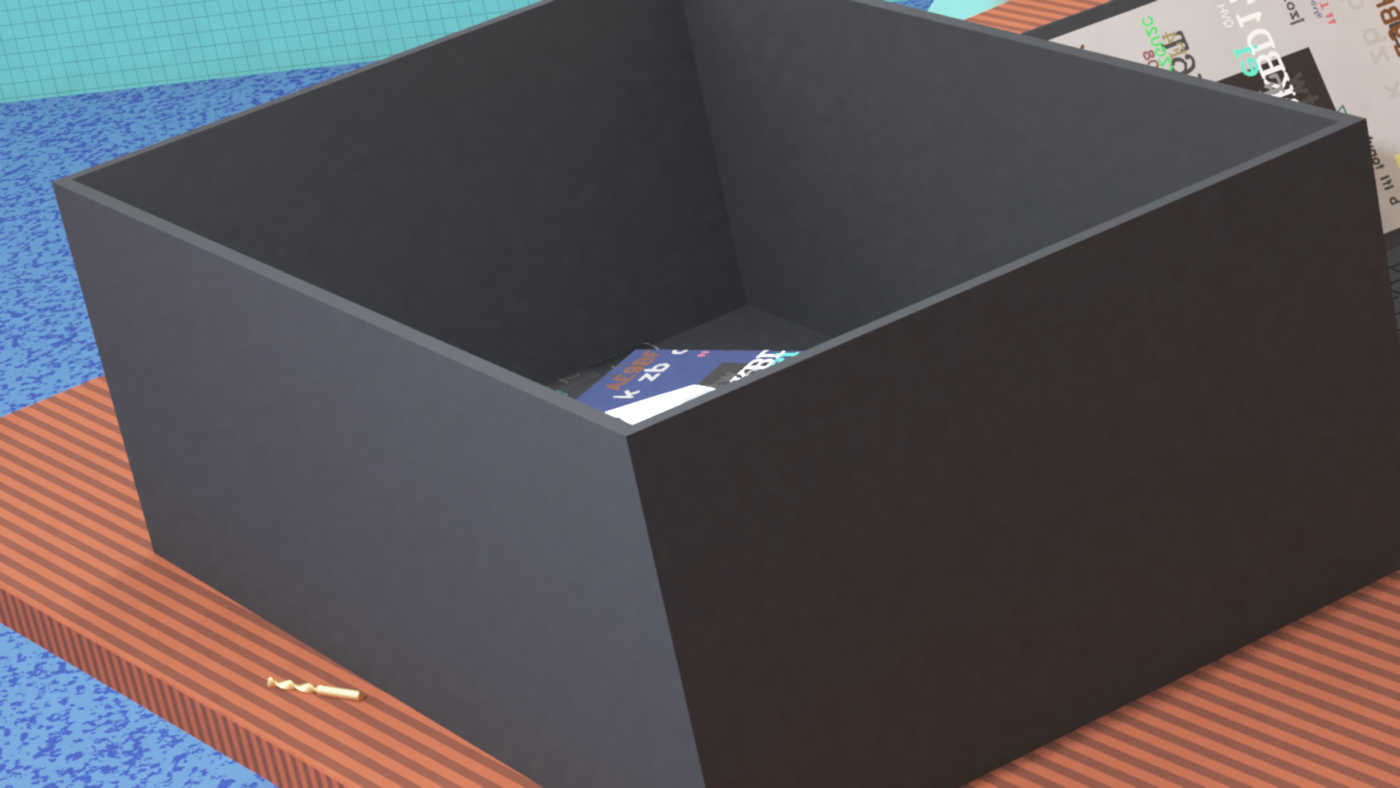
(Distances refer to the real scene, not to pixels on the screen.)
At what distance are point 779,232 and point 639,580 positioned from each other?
2.151ft

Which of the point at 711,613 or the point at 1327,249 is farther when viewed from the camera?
the point at 1327,249

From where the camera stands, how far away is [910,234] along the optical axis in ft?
7.259

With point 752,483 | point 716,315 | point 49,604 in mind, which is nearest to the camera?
point 752,483

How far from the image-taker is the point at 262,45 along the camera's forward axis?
539.8cm

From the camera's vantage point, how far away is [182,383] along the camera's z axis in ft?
6.904

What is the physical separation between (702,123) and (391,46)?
3.029 meters

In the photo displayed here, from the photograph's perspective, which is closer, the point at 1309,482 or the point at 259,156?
the point at 1309,482

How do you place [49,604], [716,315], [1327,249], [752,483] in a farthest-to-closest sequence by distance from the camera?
[716,315] > [49,604] > [1327,249] > [752,483]

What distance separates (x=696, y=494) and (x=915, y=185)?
531 millimetres

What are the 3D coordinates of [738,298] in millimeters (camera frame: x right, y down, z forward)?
(23, -56, 2402)

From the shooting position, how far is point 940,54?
83.41 inches

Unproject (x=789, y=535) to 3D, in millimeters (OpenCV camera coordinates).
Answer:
(38, 60, 1724)

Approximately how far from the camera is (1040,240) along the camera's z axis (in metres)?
2.101

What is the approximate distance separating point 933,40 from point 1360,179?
1.100ft

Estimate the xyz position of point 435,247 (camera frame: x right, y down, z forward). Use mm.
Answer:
(-148, -82, 2286)

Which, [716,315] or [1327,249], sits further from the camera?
[716,315]

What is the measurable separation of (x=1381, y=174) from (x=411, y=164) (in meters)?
0.539

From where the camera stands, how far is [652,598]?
5.595ft

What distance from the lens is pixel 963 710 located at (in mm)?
1795

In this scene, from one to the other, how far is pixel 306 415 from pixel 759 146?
1.456 ft

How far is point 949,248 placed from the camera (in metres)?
2.183

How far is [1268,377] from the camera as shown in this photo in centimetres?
184.6
